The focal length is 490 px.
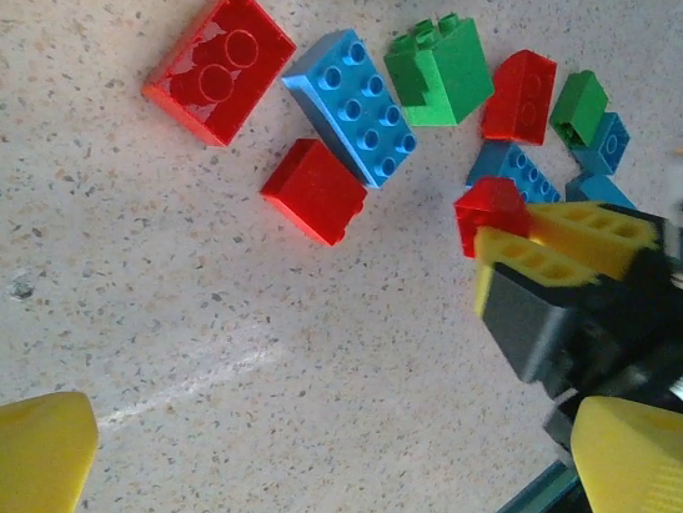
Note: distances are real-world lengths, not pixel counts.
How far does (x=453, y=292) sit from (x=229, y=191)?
0.534ft

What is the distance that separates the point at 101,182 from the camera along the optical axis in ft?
0.56

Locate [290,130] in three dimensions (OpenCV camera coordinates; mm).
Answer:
(-23, -56, 212)

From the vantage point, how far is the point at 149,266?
0.19 meters

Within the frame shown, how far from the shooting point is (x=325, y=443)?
0.27 metres

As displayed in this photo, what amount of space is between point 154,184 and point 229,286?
0.06 meters

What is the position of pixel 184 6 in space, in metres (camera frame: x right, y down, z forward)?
(-0.058, -0.092, 0.174)

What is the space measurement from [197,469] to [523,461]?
0.959ft

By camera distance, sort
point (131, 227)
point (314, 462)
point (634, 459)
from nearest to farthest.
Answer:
point (634, 459) < point (131, 227) < point (314, 462)

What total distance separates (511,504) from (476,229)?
289 millimetres

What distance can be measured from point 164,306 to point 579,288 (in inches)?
6.24

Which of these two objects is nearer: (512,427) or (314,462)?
(314,462)

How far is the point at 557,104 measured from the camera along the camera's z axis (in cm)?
32.5

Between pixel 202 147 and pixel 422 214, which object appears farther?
pixel 422 214

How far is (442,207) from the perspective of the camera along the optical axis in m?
0.28

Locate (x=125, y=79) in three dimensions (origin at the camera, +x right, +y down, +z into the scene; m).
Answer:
(-0.077, -0.063, 0.168)

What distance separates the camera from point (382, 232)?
10.14 inches

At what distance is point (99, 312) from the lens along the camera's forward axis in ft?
0.59

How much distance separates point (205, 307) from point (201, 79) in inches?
3.70

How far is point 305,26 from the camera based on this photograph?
205 mm

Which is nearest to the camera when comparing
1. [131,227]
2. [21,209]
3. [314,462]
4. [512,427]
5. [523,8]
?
[21,209]

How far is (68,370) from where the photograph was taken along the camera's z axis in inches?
7.03

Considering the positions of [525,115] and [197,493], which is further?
[525,115]
